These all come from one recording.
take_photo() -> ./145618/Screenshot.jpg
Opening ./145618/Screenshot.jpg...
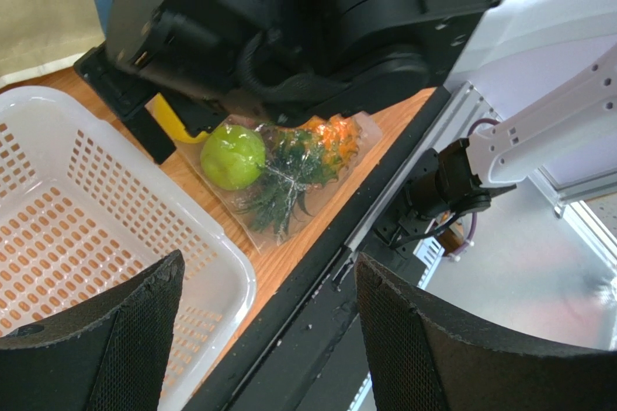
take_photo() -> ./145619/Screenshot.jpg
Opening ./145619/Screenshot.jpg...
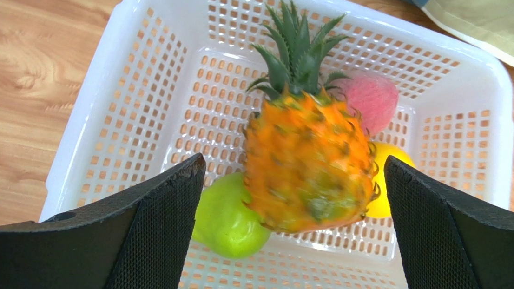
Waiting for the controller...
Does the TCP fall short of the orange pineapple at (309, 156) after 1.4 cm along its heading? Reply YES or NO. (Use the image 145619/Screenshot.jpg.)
YES.
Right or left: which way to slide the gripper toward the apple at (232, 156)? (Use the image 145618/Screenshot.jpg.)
left
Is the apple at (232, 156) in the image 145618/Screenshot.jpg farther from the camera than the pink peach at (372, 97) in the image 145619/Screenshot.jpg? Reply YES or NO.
YES.
